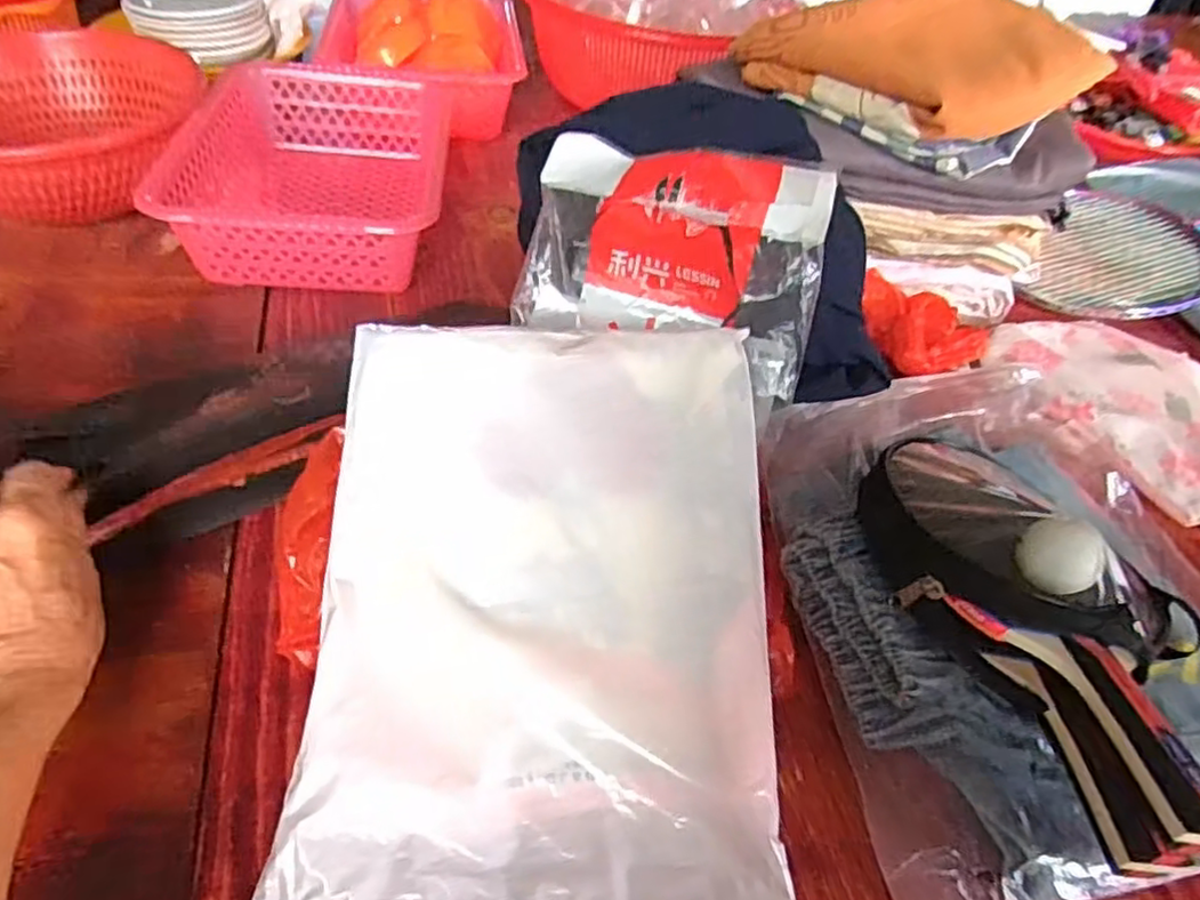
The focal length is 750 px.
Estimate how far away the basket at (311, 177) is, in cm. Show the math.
Endpoints: (136, 187), (445, 185)
True span ≈ 27.9 cm
Apparent span = √((445 - 136)² + (187 - 185)²) = 309 px
Distance = focal length · true span / apparent span = 750 · 27.9 / 309 = 67.7 cm
